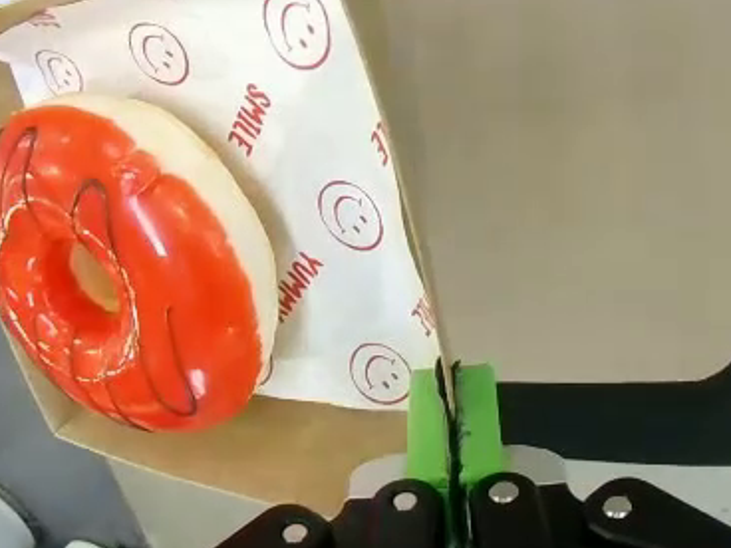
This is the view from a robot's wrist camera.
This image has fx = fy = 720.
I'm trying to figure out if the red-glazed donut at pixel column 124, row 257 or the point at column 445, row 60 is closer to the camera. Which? red-glazed donut at pixel column 124, row 257
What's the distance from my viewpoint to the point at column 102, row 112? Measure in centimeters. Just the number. 15.9
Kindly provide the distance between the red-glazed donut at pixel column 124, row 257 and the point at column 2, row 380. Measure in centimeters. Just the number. 252.1
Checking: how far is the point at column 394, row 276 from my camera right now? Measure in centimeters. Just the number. 17.2
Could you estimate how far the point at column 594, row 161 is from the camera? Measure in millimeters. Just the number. 436
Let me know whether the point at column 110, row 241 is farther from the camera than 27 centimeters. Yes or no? No.
